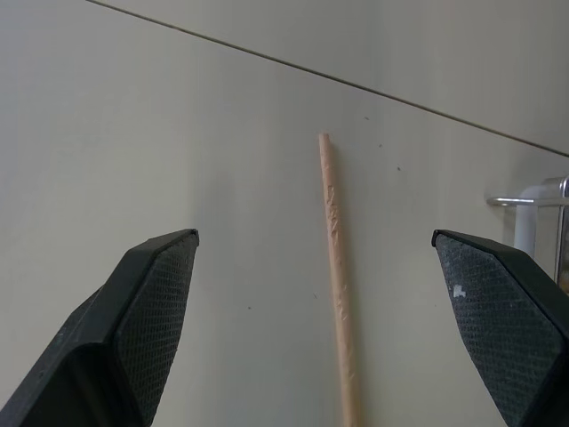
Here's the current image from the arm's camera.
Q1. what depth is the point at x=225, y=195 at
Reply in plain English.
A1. The range from the camera to the point at x=225, y=195 is 6.0 inches.

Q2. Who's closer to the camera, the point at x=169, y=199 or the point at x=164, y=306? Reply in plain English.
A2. Comparing how far the point at x=169, y=199 and the point at x=164, y=306 are from the camera, the nearer is the point at x=164, y=306.

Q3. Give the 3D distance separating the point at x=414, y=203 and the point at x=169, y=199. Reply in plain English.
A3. The distance separating the point at x=414, y=203 and the point at x=169, y=199 is roughly 4.5 inches.

